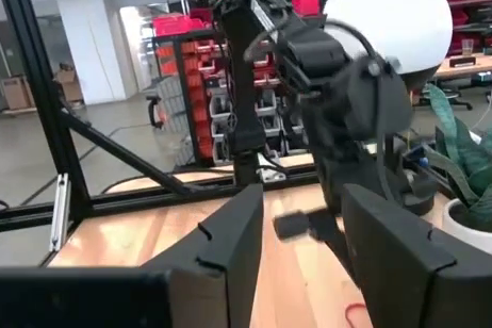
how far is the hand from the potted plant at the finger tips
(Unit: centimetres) 37
